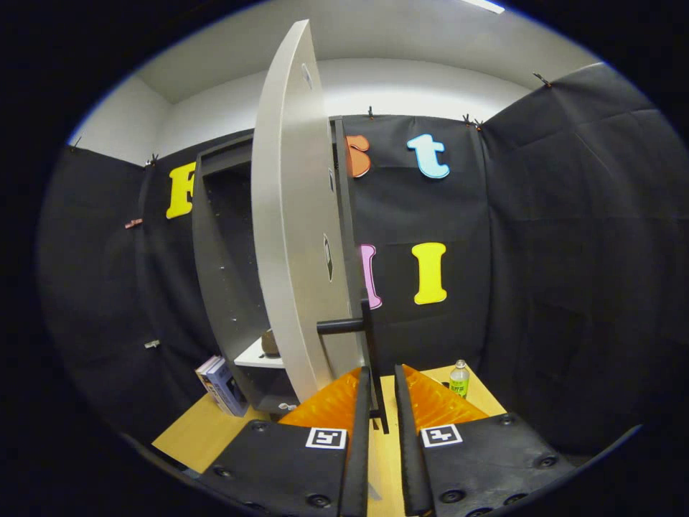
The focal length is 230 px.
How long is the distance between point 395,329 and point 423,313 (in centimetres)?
16.3

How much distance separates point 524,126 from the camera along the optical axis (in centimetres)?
60.3

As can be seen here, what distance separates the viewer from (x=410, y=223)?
998 mm

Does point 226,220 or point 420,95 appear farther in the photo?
point 420,95

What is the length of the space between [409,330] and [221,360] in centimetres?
83.5

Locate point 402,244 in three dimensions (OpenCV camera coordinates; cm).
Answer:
(25.1, -7.2, 100.5)

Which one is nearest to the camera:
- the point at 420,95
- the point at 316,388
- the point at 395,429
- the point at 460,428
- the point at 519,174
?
the point at 460,428

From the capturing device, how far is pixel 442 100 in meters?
0.957

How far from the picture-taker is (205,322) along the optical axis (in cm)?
95.6

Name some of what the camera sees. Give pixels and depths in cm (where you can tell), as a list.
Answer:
- yellow tabletop [202, 431]
- dark shoe cabinet [223, 273]: 59.8 cm
- white shelf [255, 356]: 57.2 cm
- small green-labelled bottle [459, 378]: 56.2 cm
- black handle [367, 327]

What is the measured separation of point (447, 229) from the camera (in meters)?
0.996

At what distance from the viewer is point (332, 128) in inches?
17.61

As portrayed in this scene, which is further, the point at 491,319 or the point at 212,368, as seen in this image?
the point at 491,319

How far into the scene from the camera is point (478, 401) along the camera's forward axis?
0.555 meters

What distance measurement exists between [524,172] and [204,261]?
1179 millimetres

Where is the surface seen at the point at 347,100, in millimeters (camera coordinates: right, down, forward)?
(-24, -951, 977)

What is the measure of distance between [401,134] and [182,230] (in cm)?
118.5

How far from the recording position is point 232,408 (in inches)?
23.51
